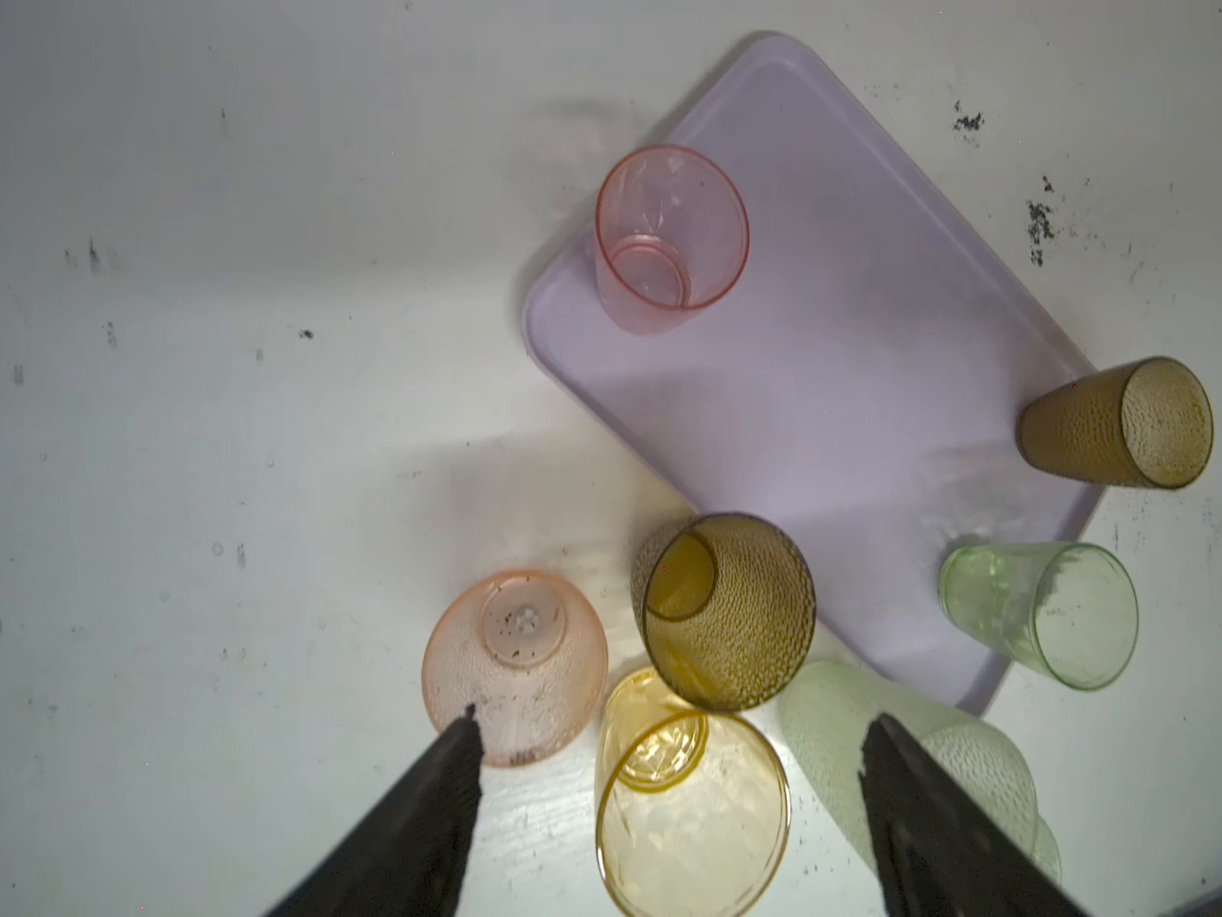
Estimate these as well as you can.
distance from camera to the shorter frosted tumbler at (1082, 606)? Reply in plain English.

Roughly 313 mm from the viewpoint.

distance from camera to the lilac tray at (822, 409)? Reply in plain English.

Roughly 337 mm from the viewpoint.

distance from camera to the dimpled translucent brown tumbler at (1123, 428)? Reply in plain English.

Roughly 293 mm from the viewpoint.

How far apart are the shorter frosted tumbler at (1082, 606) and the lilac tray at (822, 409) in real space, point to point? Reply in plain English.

Straight line: 191 mm.

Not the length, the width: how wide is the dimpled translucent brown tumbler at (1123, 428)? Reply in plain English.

roughly 65 mm

